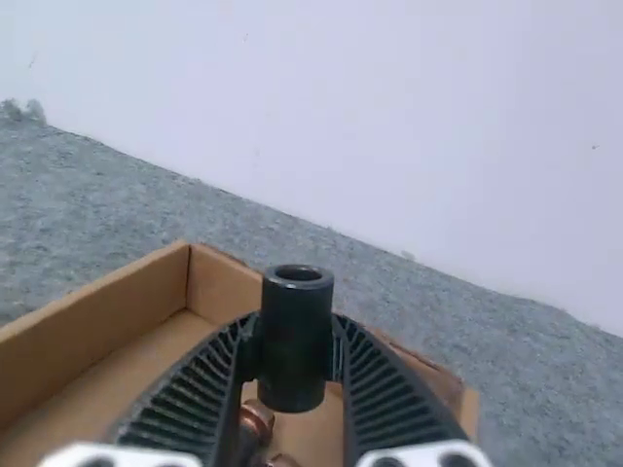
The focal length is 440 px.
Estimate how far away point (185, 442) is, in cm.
7.7
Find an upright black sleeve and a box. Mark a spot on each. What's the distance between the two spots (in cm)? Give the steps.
Upright black sleeve: at (296, 332), depth ~ 11.1 cm
Box: at (106, 326), depth ~ 18.6 cm
Offset in the image plane ~ 8.6 cm
Depth offset = 18.6 - 11.1 = 7.5 cm
Total distance = sqrt(offset in the image plane**2 + depth offset**2) = sqrt(8.6**2 + 7.5**2) = 11.4 cm
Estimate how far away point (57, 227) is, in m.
0.276
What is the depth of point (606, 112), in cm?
30.4
